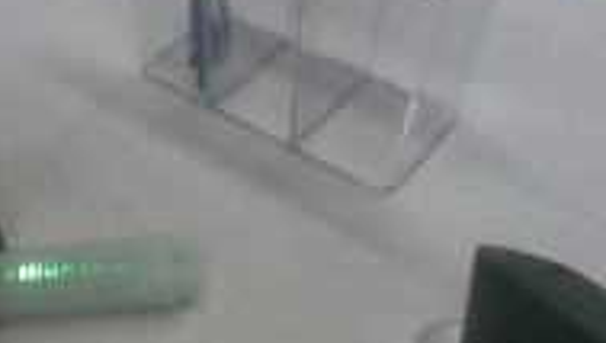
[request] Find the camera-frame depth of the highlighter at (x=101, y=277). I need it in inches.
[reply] Looks like 8.6 in.
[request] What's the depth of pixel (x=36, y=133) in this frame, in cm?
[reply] Maybe 28.1 cm.
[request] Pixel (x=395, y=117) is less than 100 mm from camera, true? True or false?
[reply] False.
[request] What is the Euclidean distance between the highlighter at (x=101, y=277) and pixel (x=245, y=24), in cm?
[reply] Roughly 10.3 cm.
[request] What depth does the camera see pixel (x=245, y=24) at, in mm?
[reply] Looks like 254 mm.
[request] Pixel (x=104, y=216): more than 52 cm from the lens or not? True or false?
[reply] False.
